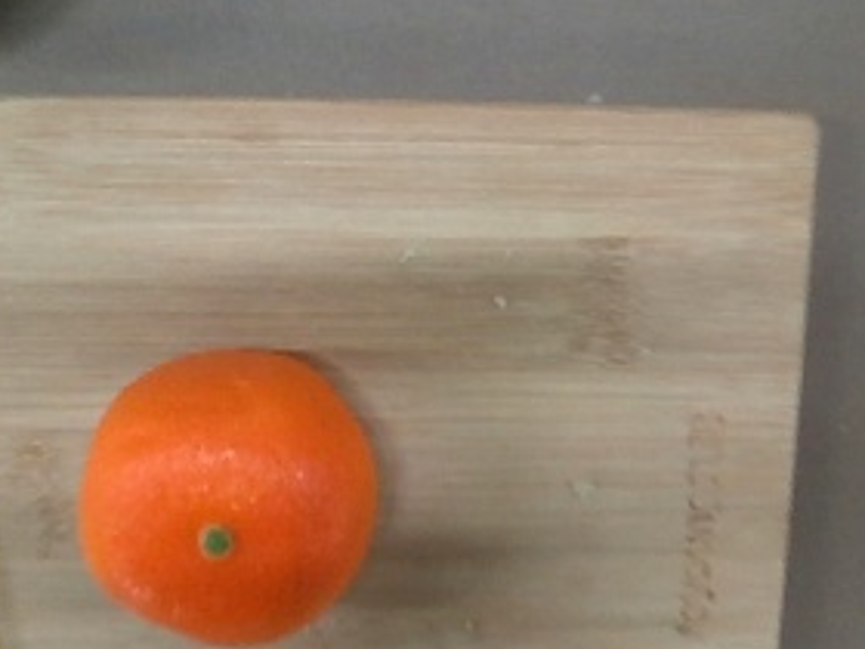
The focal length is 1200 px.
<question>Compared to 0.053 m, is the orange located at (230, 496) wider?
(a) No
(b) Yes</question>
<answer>b</answer>
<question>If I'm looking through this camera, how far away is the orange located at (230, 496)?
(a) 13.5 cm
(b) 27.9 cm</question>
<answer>b</answer>
